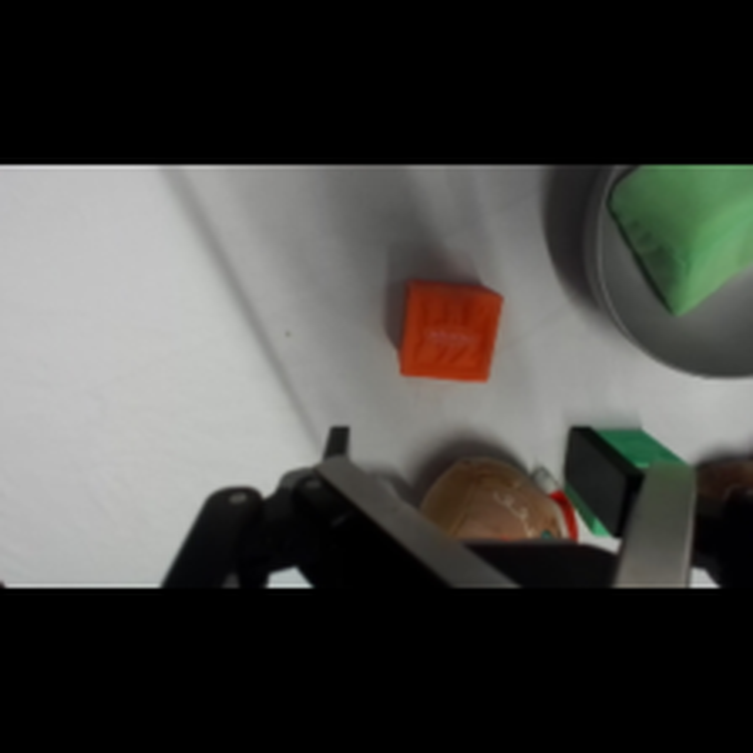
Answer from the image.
From the camera's viewpoint, the farther of the grey bowl and the counter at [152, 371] is the counter.
Measured point to point, the red cube at [452, 331] and the counter are 23.1 cm apart.
A gripper closing on the red cube needs an opening of about 5.8 cm.
From the lens, the red cube is about 24.7 cm away.
